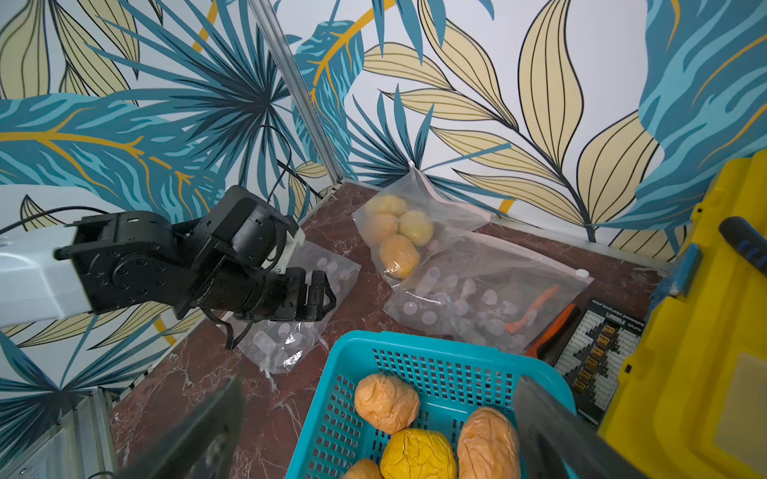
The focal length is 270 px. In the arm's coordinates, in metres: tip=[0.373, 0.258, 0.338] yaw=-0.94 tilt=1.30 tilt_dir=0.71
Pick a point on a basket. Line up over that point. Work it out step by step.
Basket: pixel (461, 376)
Where the gripper would land: below the picture
Gap right in the picture ≈ 0.037 m
Gap up in the picture ≈ 0.097 m
Picture right, in the arm's axes = (cos(yaw), sin(yaw)) = (cos(-0.94), sin(-0.94)) = (0.590, -0.808)
Picture up, in the arm's axes = (-sin(yaw), cos(yaw)) = (0.808, 0.590)
Move = gap right * picture right + gap up * picture up = 0.037 * (0.590, -0.808) + 0.097 * (0.808, 0.590) = (0.100, 0.027) m
Target = tip + move = (0.373, 0.258) + (0.100, 0.027) = (0.473, 0.285) m
Length of the move = sqrt(0.100^2 + 0.027^2) = 0.104 m
Lined up to begin with (within 0.02 m)? 0.104 >= 0.02, so no
